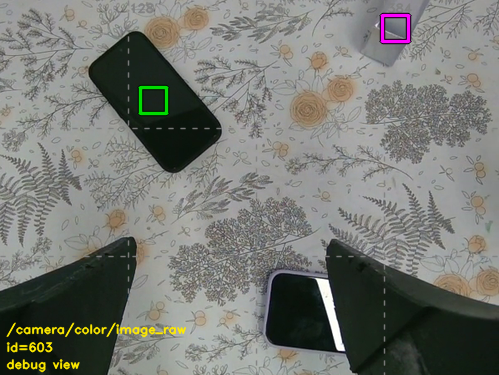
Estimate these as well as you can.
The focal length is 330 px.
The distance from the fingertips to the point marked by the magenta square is 285 millimeters.
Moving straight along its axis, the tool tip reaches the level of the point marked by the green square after 220 millimeters.
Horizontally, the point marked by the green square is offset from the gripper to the left.
